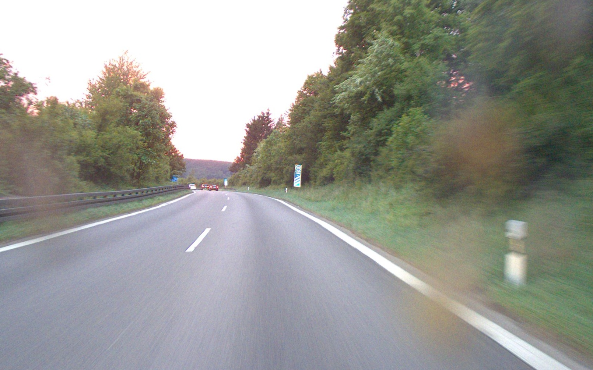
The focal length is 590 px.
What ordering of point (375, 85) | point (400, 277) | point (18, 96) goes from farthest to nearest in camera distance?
point (375, 85) → point (18, 96) → point (400, 277)

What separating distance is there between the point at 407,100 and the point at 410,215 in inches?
738

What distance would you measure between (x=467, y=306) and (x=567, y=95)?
1021 cm

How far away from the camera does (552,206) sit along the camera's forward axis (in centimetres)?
1259

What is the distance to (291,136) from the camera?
2984 inches

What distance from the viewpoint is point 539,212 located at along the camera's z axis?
11561 mm

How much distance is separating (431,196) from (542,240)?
966 centimetres

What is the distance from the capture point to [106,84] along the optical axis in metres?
69.7

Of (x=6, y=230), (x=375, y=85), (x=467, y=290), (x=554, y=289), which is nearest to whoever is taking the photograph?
(x=554, y=289)

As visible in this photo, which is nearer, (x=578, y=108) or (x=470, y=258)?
(x=470, y=258)

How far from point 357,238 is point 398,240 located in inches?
118

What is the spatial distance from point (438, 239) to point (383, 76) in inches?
1240

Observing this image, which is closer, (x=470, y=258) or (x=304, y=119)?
(x=470, y=258)

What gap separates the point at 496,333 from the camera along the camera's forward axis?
19.9ft

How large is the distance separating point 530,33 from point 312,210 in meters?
14.6

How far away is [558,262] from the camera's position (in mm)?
9033

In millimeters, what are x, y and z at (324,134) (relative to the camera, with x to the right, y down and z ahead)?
(2847, -4900, 59933)

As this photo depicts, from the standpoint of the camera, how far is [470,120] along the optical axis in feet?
60.9

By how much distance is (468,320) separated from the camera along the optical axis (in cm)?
666

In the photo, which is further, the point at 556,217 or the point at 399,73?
the point at 399,73

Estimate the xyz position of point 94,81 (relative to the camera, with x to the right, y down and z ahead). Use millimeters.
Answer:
(-24810, -12168, 72437)

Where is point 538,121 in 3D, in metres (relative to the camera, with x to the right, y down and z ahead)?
(6.45, -1.61, 15.96)

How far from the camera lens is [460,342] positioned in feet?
19.4
